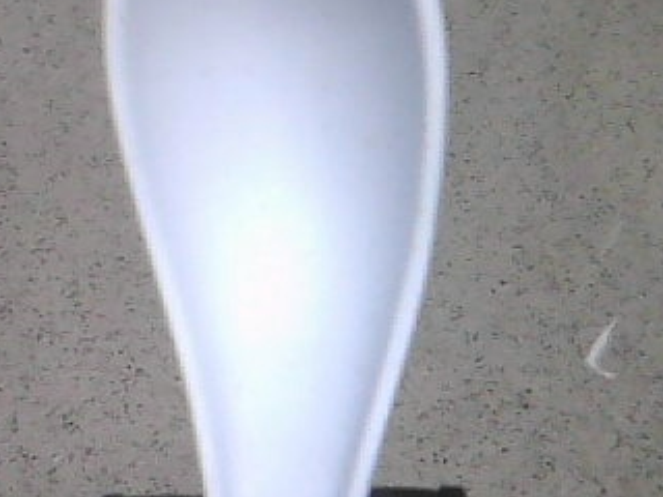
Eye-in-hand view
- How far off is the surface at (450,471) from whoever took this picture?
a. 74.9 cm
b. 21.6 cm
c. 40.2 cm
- c. 40.2 cm
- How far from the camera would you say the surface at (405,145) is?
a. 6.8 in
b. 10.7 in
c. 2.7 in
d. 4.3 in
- d. 4.3 in
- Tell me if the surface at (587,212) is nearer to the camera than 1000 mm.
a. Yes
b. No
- a. Yes
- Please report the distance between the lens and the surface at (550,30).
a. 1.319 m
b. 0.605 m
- b. 0.605 m
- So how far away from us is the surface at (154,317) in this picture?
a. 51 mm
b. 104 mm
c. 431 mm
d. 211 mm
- c. 431 mm
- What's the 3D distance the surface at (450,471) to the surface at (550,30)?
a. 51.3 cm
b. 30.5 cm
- b. 30.5 cm
